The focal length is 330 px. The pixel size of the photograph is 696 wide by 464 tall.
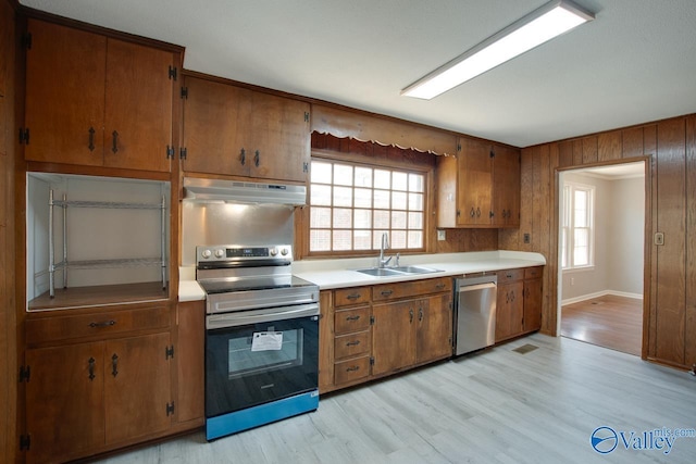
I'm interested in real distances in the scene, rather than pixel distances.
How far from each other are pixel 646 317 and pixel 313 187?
3.64 metres

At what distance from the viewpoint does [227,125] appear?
240 centimetres

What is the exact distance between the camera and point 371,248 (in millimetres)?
3531

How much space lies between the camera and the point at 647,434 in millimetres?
2133

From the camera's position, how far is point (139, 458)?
1.89 m

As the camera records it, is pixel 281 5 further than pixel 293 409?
No

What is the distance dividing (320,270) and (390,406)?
50.9 inches

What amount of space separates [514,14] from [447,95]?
1023 mm

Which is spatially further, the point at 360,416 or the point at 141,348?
the point at 360,416

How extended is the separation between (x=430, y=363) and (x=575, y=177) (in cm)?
468

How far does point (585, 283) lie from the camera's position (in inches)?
235

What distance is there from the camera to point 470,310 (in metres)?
3.32

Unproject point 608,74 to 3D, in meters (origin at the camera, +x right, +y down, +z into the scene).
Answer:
(1.81, -1.09, 2.26)

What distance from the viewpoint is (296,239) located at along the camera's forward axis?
294 cm

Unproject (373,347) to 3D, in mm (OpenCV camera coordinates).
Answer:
(212, 958, 2709)

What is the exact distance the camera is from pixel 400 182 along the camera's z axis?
376 cm

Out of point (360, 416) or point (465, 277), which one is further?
point (465, 277)

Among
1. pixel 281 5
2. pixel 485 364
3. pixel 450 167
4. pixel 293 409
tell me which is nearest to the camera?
pixel 281 5

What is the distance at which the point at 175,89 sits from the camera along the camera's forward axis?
6.57ft

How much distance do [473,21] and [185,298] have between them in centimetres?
226

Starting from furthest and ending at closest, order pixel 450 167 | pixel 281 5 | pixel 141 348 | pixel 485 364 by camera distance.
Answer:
pixel 450 167
pixel 485 364
pixel 141 348
pixel 281 5

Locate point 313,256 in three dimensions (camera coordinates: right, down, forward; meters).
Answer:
(-0.32, 0.24, 3.09)

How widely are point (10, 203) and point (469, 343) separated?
3.60 metres
